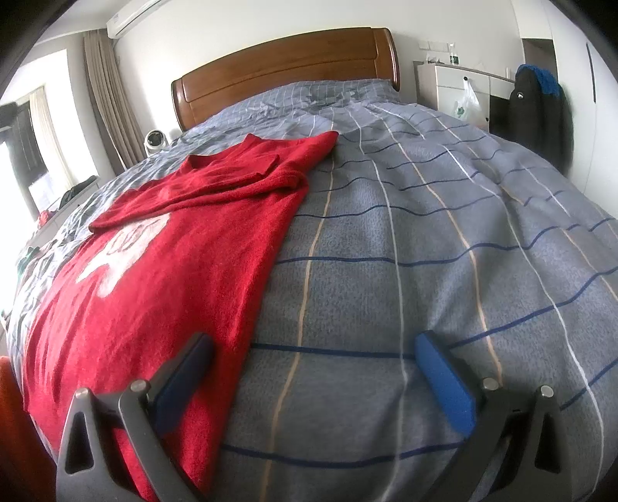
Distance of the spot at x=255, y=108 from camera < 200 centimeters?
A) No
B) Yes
B
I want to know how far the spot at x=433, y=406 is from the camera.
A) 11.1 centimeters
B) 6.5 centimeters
B
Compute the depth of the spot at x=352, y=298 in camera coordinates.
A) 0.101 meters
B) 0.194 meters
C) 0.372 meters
A
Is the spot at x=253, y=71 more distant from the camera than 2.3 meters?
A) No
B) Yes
A
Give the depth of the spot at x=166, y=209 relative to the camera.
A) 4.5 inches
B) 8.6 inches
B
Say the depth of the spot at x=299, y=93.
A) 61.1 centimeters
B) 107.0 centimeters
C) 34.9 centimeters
B
